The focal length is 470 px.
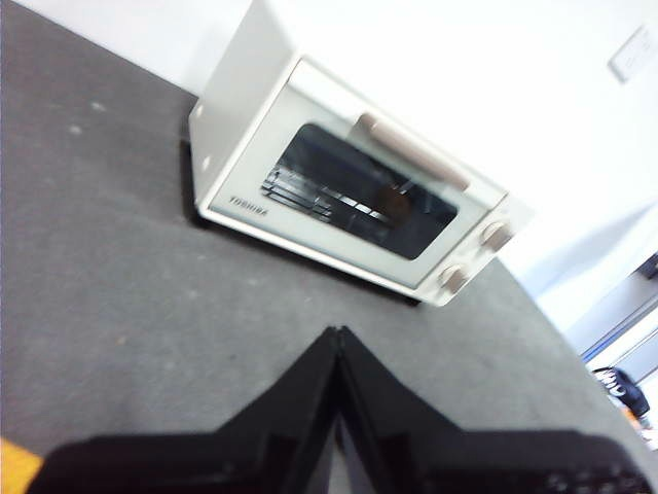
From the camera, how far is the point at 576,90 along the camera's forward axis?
3.139ft

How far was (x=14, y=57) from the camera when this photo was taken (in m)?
0.501

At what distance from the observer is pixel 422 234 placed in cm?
53.7

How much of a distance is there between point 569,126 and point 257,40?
809mm

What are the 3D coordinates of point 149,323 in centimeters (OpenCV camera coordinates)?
(-13.6, 5.5, 34.2)

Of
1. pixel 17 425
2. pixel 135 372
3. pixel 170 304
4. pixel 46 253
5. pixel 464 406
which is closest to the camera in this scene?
pixel 17 425

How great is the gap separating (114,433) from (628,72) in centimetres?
111.0

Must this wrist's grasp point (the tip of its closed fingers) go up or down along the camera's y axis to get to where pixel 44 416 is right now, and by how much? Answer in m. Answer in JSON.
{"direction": "down", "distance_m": 0.061}

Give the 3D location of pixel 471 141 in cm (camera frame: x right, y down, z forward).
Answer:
(28.0, -22.1, 97.2)

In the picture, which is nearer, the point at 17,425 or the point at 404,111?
the point at 17,425

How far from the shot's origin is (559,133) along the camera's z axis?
3.359 feet

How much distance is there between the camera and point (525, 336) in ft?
2.756

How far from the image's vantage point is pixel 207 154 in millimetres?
473

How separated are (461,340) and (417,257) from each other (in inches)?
6.62

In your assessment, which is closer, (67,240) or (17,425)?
(17,425)

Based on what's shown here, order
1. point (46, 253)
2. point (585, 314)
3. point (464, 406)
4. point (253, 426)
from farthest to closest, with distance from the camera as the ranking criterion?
point (585, 314)
point (464, 406)
point (46, 253)
point (253, 426)

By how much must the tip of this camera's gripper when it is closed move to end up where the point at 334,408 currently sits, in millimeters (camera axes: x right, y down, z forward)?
(-1, 9, -10)

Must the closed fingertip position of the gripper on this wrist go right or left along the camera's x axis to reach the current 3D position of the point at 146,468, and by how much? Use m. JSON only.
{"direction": "left", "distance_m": 0.022}

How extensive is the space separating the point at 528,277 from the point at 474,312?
67.5 centimetres

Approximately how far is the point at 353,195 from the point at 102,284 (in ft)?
0.798

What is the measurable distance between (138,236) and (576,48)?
34.48 inches

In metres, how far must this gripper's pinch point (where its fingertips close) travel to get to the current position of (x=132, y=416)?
0.213

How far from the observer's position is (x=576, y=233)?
4.201 feet

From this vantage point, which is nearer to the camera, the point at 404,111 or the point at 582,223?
the point at 404,111

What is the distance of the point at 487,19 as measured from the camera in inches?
31.55

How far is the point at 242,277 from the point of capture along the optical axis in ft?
1.485

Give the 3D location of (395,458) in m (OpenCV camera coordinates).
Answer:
(0.007, 0.027, 0.060)
